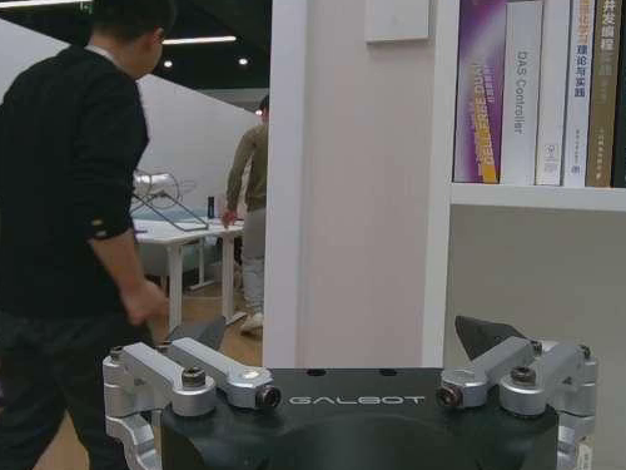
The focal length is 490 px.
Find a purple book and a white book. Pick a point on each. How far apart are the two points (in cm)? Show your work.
Purple book: at (482, 74), depth ~ 46.5 cm
White book: at (522, 92), depth ~ 45.5 cm
Offset across the image ~ 3.9 cm
Depth offset = 46.5 - 45.5 = 1.0 cm
Straight-line distance = sqrt(offset across the image**2 + depth offset**2) = sqrt(3.9**2 + 1.0**2) = 4.0 cm
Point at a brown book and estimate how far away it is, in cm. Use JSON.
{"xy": [602, 44], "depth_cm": 42.9}
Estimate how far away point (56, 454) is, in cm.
188.9
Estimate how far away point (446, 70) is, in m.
0.41
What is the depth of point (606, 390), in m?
0.60
